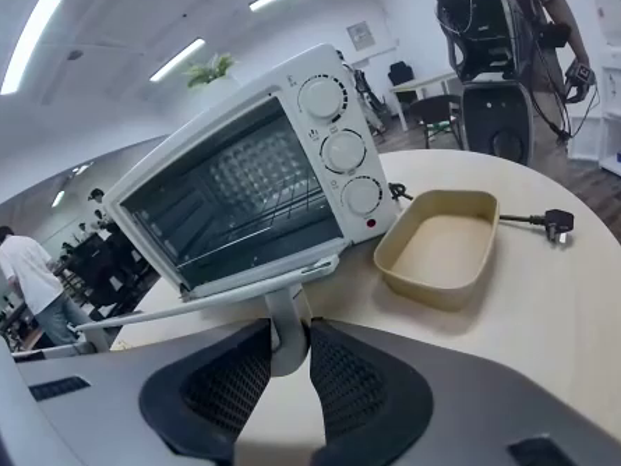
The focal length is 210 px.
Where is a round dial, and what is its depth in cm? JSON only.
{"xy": [343, 149], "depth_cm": 23.0}
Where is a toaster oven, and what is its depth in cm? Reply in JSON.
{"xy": [268, 182], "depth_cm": 52.7}
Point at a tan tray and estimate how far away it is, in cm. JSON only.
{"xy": [433, 257], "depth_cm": 23.0}
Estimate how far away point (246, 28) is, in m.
3.284
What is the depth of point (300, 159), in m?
0.490
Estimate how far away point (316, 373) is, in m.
0.094
